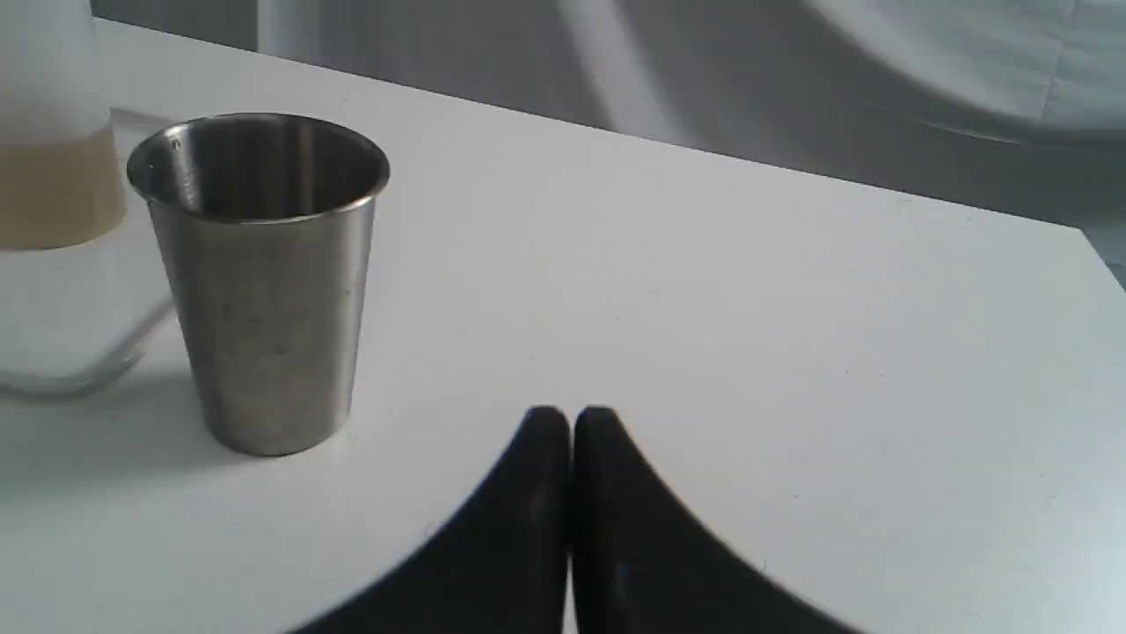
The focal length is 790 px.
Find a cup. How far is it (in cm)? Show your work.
Location: (259, 183)
Edges: (240, 114), (339, 427)
Size in the image = √((339 − 240)² + (427 − 114)²) = 328 px
Actual size ≈ 13.7 cm
Depth = focal length × actual size / size in the image = 790 × 13.7 / 328 = 33.0 cm
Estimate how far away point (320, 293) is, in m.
0.29
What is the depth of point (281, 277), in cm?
27.6
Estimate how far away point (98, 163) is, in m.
0.43
